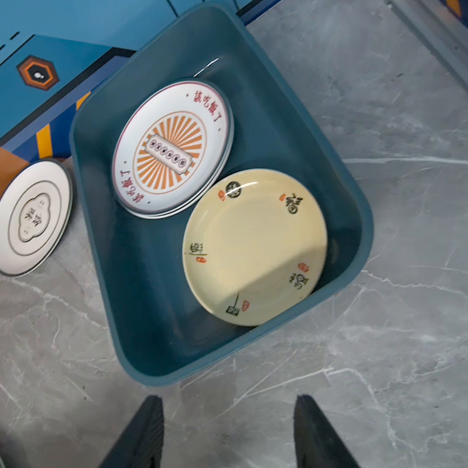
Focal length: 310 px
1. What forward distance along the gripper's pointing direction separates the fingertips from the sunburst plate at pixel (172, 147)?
34.2 centimetres
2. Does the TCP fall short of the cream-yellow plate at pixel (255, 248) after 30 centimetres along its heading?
No
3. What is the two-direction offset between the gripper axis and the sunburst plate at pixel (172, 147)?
Left 7.4 centimetres; up 0.3 centimetres
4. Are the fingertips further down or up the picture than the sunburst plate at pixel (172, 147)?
Down
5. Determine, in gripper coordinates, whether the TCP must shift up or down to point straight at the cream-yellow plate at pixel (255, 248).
Down
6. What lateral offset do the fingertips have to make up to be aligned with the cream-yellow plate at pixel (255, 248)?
Right 2.6 centimetres
